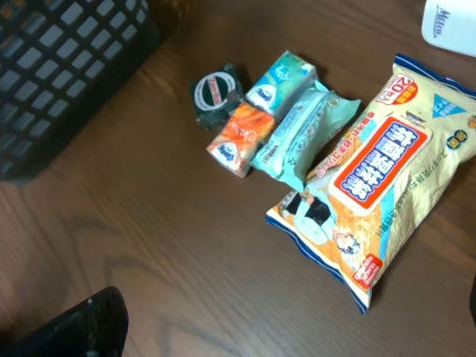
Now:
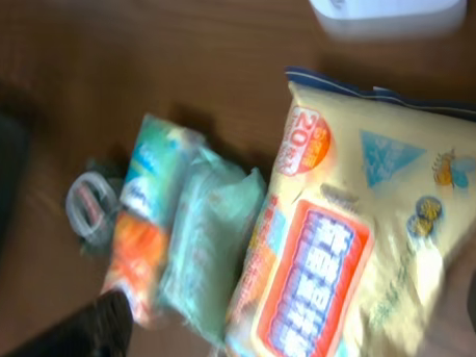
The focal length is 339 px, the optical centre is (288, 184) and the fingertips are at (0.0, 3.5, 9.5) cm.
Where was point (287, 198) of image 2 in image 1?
[380, 114]
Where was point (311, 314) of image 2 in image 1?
[377, 174]
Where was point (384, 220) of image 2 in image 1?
[436, 133]
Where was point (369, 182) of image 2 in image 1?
[433, 116]
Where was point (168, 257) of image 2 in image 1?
[270, 138]
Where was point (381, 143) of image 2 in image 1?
[445, 101]
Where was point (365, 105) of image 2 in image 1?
[439, 84]
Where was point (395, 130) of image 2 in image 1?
[453, 98]
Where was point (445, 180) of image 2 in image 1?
[472, 126]
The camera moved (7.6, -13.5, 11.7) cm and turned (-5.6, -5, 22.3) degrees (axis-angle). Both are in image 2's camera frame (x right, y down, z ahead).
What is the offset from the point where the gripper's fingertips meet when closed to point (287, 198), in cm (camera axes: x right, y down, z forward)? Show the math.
Same point in image 1: (380, 114)
Lens distortion: small
With the camera's turn undone = (380, 114) rotated by (5.6, 5, -22.3) degrees = (373, 40)
Shift in y = 40 − 198 = -158 px
Pixels from centre = 40 − 184 = -144 px
Depth = (focal length × move down − pixels from centre × move ahead) / shift = (339 × (-13.5) − (-144) × 11.7) / (-158) = (-4576.5 − (-1684.8)) / (-158) = -2891.7 / (-158) = 18.3 cm
Right of the camera = (x − centre x) × depth / focal length = (287 − 288) × 18.3 / 339 = -0.1 cm
Down from the camera = (y − centre y) × depth / focal length = (198 − 184) × 18.3 / 339 = 0.8 cm
From the fingertips = (right, down, depth) − fingertips = (-0.1, 0.8, 18.3) − (0.0, 3.5, 9.5) = (-0.1, -2.7, 8.8) cm
Between the fingers? no
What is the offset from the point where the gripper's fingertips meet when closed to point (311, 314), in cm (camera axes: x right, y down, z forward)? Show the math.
Same point in image 1: (377, 174)
Lens distortion: small
With the camera's turn undone = (377, 174) rotated by (5.6, 5, -22.3) degrees = (393, 100)
Shift in y = 100 − 314 = -214 px
Pixels from centre = 100 − 184 = -84 px
Depth = (focal length × move down − pixels from centre × move ahead) / shift = (339 × (-13.5) − (-84) × 11.7) / (-214) = (-4576.5 − (-982.8)) / (-214) = -3593.7 / (-214) = 16.8 cm
Right of the camera = (x − centre x) × depth / focal length = (311 − 288) × 16.8 / 339 = 1.1 cm
Down from the camera = (y − centre y) × depth / focal length = (314 − 184) × 16.8 / 339 = 6.4 cm
From the fingertips = (right, down, depth) − fingertips = (1.1, 6.4, 16.8) − (0.0, 3.5, 9.5) = (1.1, 2.9, 7.3) cm
Between the fingers? no
